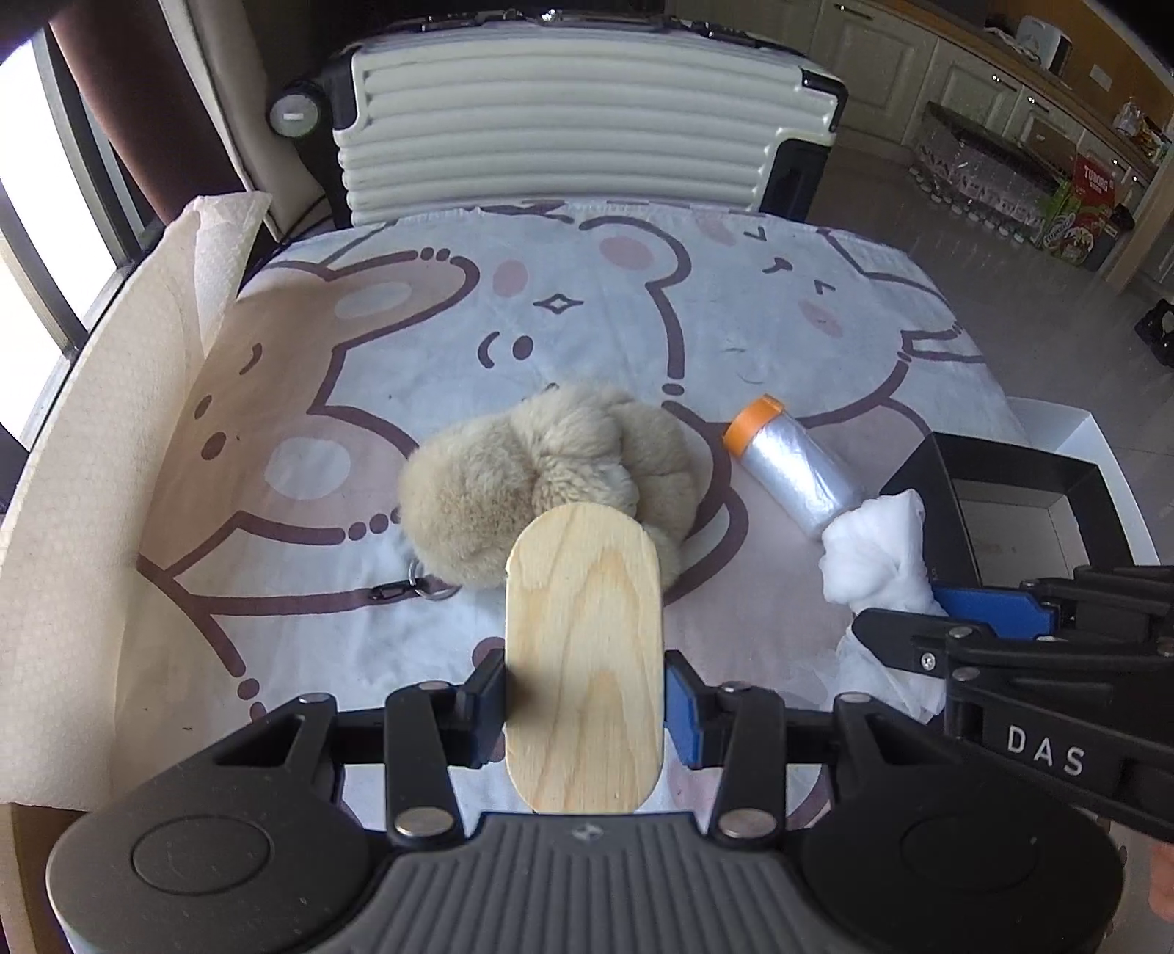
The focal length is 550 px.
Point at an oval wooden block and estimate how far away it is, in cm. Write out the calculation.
Pixel: (585, 641)
Edges: (505, 658), (662, 658)
Apparent size = 662 - 505 = 157 px
True size ≈ 4.1 cm
Distance = focal length · true size / apparent size = 550 · 4.1 / 157 = 14.4 cm
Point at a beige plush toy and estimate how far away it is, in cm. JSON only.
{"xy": [475, 485], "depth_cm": 23.3}
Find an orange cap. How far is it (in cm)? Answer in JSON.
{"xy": [756, 415], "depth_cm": 30.3}
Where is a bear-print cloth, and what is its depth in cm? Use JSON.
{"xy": [376, 336], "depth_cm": 37.5}
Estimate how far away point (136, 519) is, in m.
0.282
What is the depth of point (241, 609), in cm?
27.6
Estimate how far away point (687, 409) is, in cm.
35.0
